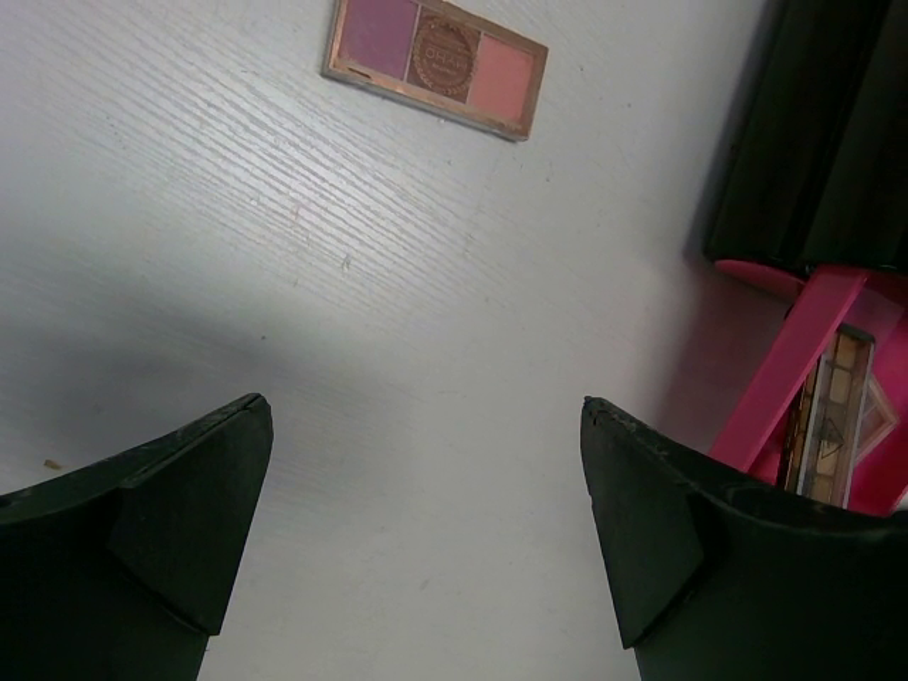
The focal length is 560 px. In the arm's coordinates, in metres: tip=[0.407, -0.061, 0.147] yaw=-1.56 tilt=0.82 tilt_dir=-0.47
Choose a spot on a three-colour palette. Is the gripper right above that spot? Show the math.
Three-colour palette: pixel (436, 48)
Where the gripper would land: (309, 336)
Error right in the picture ≈ 0.059 m
Error up in the picture ≈ 0.132 m
Picture right, in the arm's axes = (cos(yaw), sin(yaw)) = (cos(-1.56), sin(-1.56)) = (0.011, -1.000)
Picture up, in the arm's axes = (-sin(yaw), cos(yaw)) = (1.000, 0.011)
Move = error right * picture right + error up * picture up = 0.059 * (0.011, -1.000) + 0.132 * (1.000, 0.011) = (0.133, -0.058) m
New position = tip + move = (0.407, -0.061) + (0.133, -0.058) = (0.540, -0.119) m
Distance to move = sqrt(0.133^2 + (-0.058)^2) = 0.145 m
Lined up (within 0.02 m)? 0.145 >= 0.02, so no
